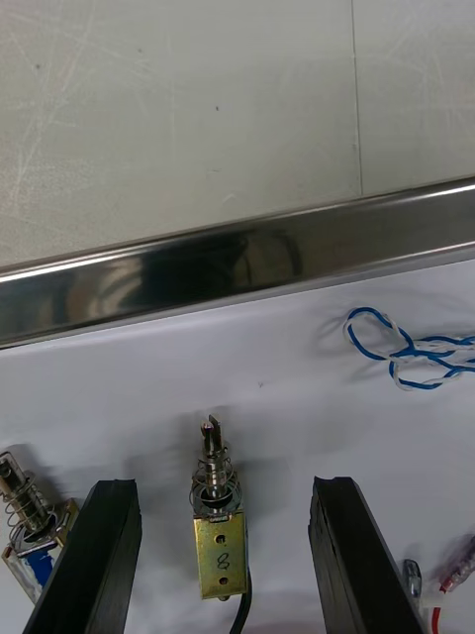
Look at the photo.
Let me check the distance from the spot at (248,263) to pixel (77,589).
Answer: Roughly 0.068m
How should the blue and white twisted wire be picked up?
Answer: Grip it gently by its looped part and lift slowly so that it doesn't snag or get tangled.
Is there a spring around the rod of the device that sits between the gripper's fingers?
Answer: Yes, a coiled metal spring surrounds its rod.
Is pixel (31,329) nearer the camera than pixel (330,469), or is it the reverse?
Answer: Pixel (31,329)
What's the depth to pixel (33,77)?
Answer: Roughly 0.080m
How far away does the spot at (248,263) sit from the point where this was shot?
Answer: Roughly 0.065m
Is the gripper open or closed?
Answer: The gripper is open, with a wide gap between its two black fingers.
